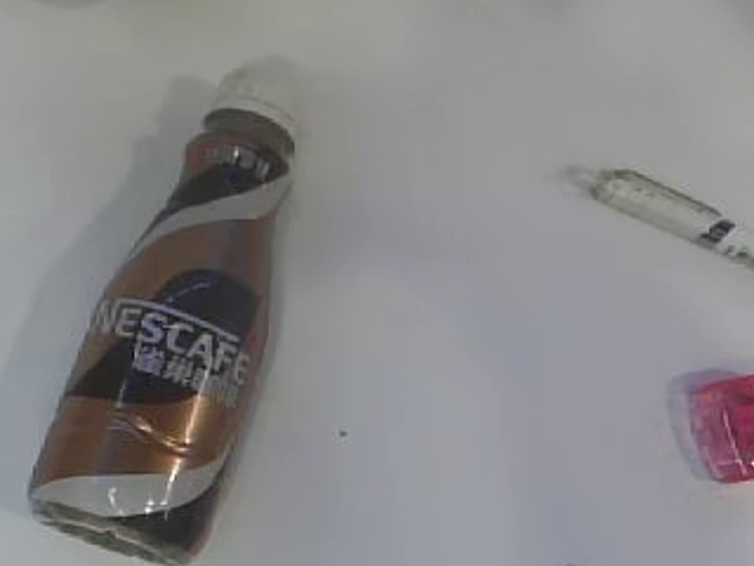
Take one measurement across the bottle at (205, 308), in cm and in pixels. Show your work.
True size: about 5.0 cm
Opposite edges: (118, 276), (266, 330)
Size in the image = sqrt((266 - 118)^2 + (330 - 276)^2) = 158 px
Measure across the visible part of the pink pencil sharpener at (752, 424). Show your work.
True size: about 3.8 cm
Opposite edges: (752, 376), (752, 479)
Size in the image = 479 - 376 = 103 px
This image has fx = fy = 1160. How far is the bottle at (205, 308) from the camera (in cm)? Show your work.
Depth = focal length * true size / size in the image = 1160 * 5.0 / 158 = 36.7 cm
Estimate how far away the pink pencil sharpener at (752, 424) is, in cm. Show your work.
Depth = focal length * true size / size in the image = 1160 * 3.8 / 103 = 42.8 cm
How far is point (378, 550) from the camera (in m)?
0.41
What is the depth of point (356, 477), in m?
0.41
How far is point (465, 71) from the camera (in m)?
0.45
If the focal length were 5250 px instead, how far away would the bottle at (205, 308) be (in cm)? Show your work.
Depth = focal length * true size / size in the image = 5250 * 5.0 / 158 = 166.1 cm
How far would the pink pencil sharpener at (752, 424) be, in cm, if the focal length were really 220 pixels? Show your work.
Depth = focal length * true size / size in the image = 220 * 3.8 / 103 = 8.1 cm
